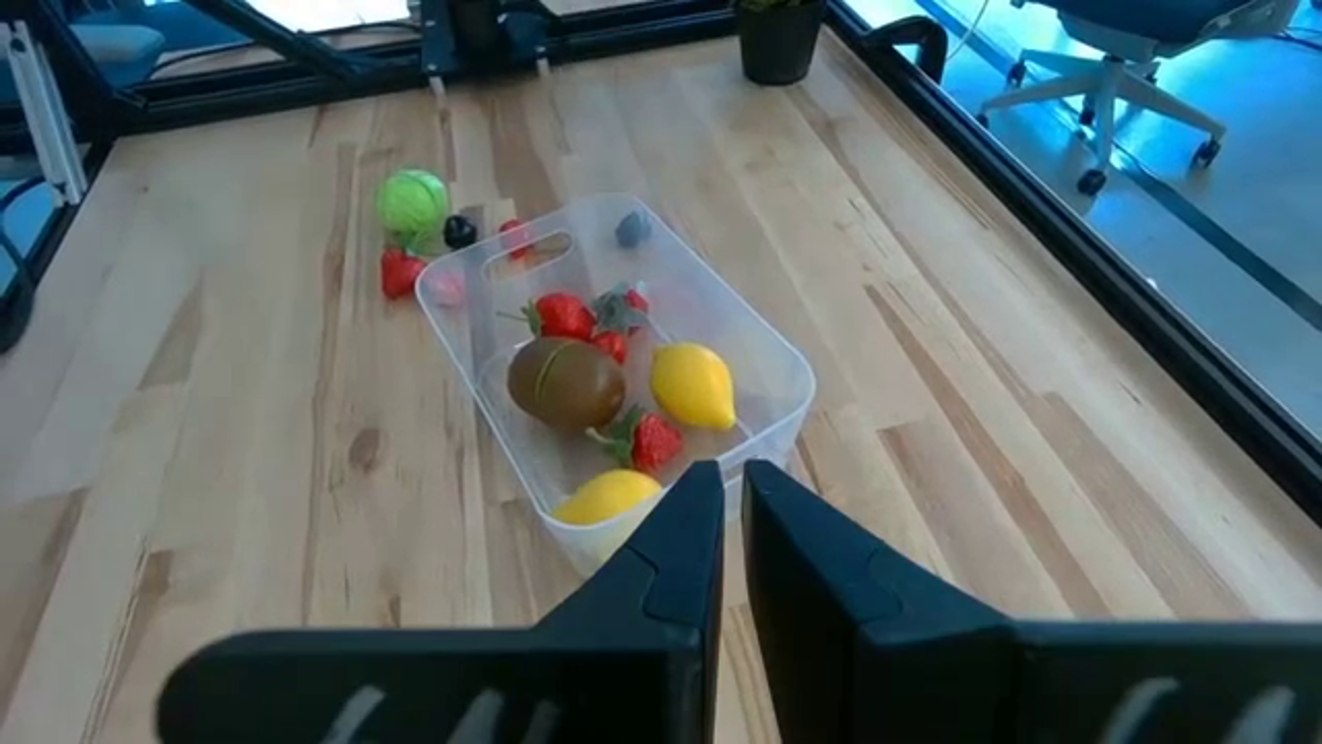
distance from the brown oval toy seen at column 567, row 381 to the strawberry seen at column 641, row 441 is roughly 52 millimeters
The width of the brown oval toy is 63 millimeters.
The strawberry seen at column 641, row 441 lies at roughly 340 millimeters from the camera.
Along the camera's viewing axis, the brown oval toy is 355 millimeters out.
